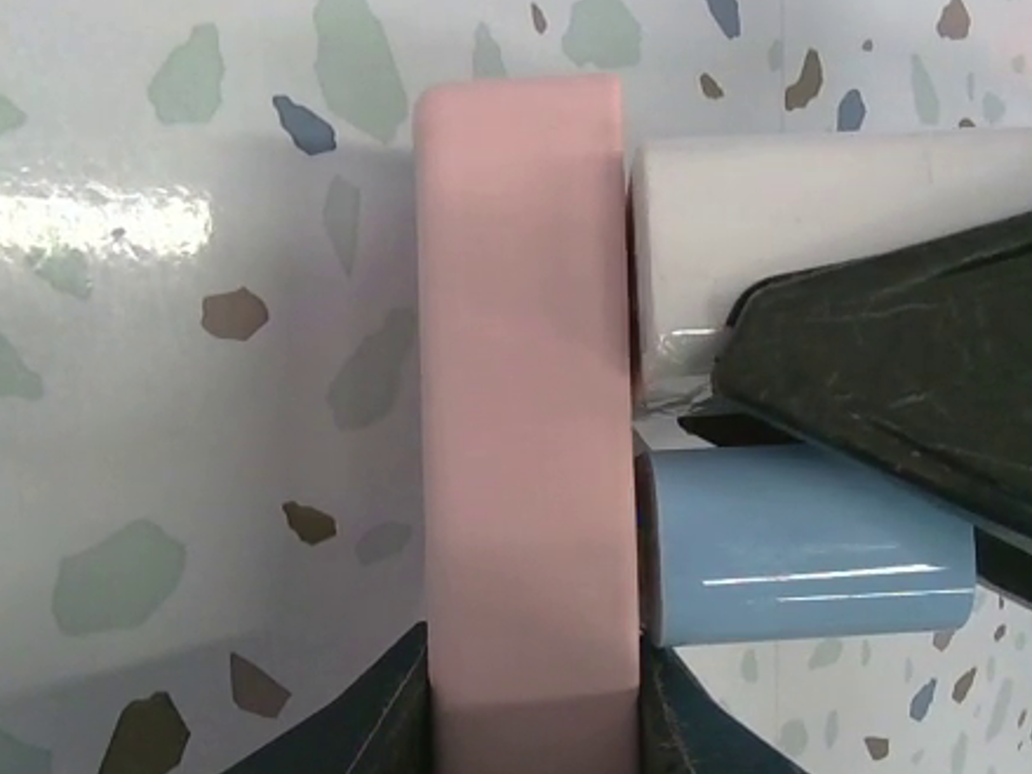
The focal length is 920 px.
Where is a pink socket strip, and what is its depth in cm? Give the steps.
Pixel: (532, 546)
Edge pixels: (425, 568), (635, 563)
Size in the image = √((635 - 425)² + (568 - 563)²) = 210 px
Actual size ≈ 2.6 cm
Depth = focal length · actual size / size in the image = 920 · 2.6 / 210 = 11.4 cm
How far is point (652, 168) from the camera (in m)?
0.104
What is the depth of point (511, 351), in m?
0.113
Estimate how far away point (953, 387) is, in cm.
10.1
